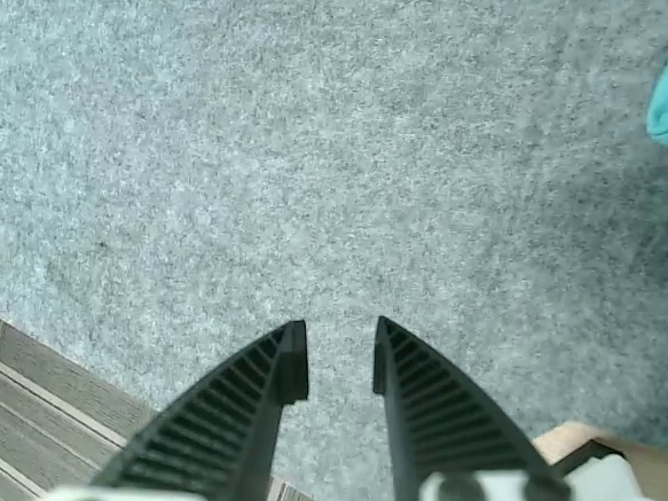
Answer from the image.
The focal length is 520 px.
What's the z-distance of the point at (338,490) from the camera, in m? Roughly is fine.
The camera is 0.26 meters from the point at (338,490).
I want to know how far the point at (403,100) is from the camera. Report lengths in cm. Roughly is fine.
The camera is 25 centimeters from the point at (403,100).
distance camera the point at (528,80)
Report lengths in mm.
That's 225 millimeters.
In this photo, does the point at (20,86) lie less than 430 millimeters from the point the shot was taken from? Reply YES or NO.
YES
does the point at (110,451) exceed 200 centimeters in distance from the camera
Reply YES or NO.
NO
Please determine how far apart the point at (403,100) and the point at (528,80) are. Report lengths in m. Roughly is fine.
It comes to 0.06 meters.
